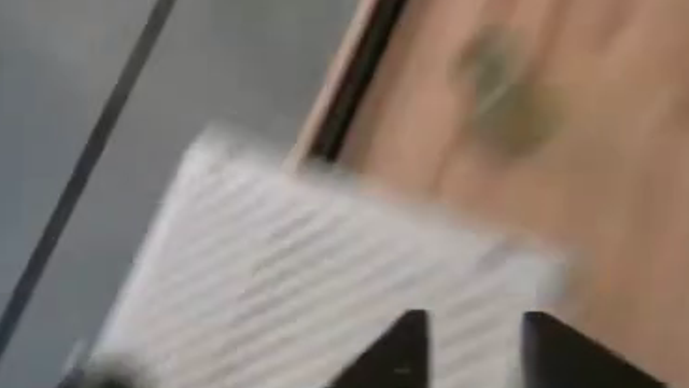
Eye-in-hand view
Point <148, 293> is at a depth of 35.5 cm.
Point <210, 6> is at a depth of 192.5 cm.
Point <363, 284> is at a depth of 30.1 cm.
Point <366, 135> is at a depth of 51.3 cm.
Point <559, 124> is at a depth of 44.1 cm.
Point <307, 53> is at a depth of 170.9 cm.
